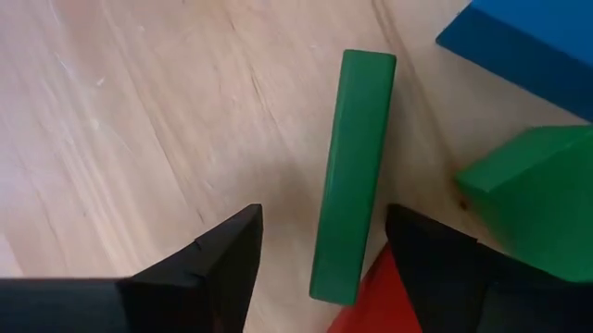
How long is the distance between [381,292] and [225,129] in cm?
8.1

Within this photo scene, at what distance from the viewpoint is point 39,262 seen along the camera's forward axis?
13.5cm

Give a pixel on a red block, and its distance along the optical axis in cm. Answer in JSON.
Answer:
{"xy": [372, 301], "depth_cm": 10.6}

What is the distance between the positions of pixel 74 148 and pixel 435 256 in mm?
141

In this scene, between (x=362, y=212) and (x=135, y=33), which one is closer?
(x=362, y=212)

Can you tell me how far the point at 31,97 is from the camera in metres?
0.126

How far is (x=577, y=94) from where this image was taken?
7.7cm

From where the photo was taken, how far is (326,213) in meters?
0.087

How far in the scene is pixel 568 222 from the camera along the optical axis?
0.075 meters

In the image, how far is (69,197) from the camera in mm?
128

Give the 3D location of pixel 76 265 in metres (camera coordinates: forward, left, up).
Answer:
(0.131, 0.098, -0.042)

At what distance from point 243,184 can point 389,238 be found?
56mm

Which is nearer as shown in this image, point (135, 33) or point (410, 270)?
point (410, 270)

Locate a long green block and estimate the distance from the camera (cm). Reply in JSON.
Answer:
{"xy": [353, 166], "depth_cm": 8.4}

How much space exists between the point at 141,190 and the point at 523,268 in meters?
0.126

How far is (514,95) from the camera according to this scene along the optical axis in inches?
3.67

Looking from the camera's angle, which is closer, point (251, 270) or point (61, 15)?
point (251, 270)

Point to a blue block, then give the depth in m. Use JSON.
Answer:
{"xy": [528, 42], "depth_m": 0.066}

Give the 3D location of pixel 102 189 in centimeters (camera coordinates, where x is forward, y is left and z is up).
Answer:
(12.4, 8.2, -0.8)

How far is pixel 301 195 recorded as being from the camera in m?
0.109
